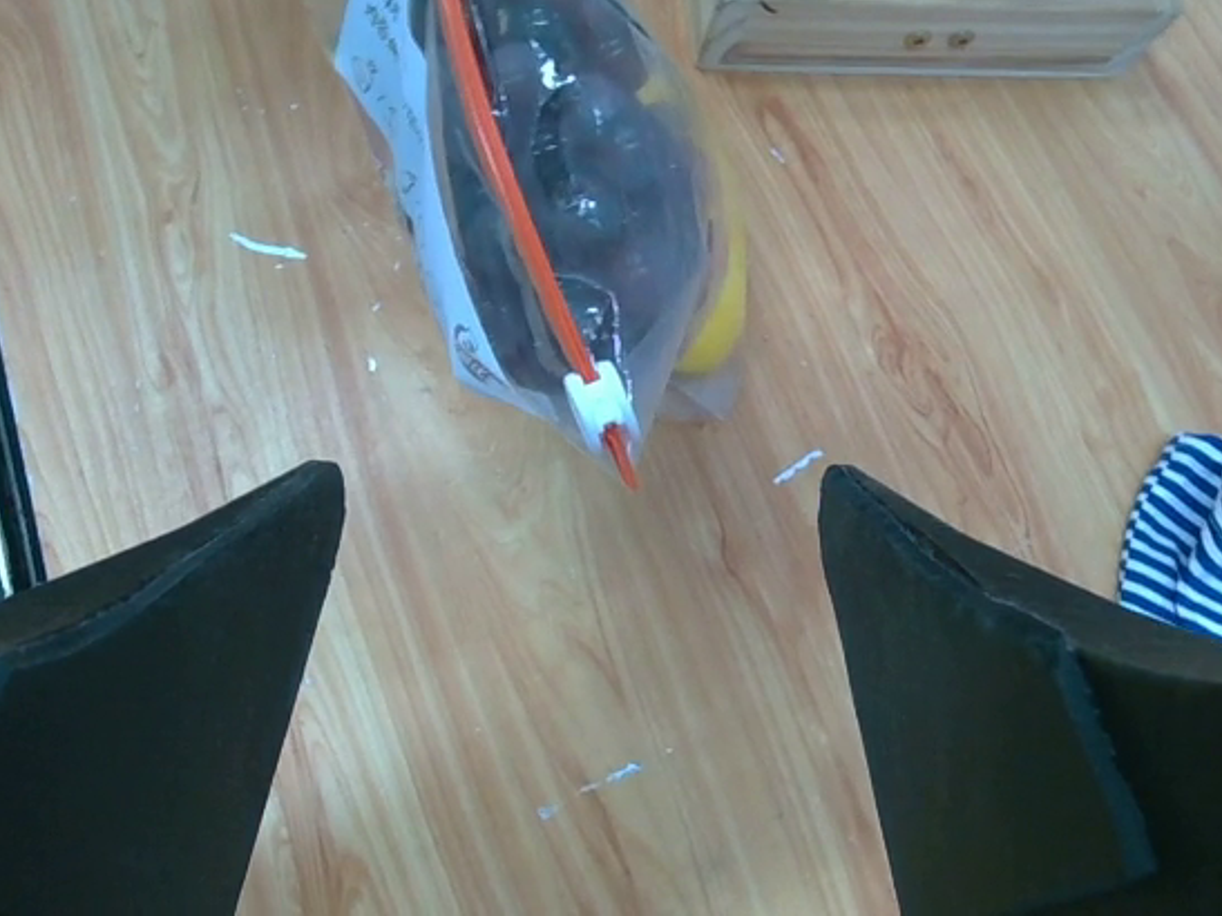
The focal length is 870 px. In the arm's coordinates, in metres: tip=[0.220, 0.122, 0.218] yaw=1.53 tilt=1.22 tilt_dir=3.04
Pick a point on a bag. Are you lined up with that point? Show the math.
Bag: pixel (539, 139)
Spot straight below the gripper: (511, 601)
Gap right in the picture ~ -0.008 m, ignoring height (the point only appears right of the landing spot because of the viewpoint)
Gap up in the picture ~ 0.080 m
Picture right, in the arm's axes = (cos(yaw), sin(yaw)) = (cos(1.53), sin(1.53)) = (0.041, 0.999)
Picture up, in the arm's axes = (-sin(yaw), cos(yaw)) = (-0.999, 0.041)
Move = gap right * picture right + gap up * picture up = -0.008 * (0.041, 0.999) + 0.080 * (-0.999, 0.041) = (-0.080, -0.005) m
Goal = tip + move = (0.220, 0.122) + (-0.080, -0.005) = (0.140, 0.117) m
Length of the move = sqrt((-0.080)**2 + (-0.005)**2) = 0.080 m
Lined up (within 0.02 m)? 0.080 >= 0.02, so no
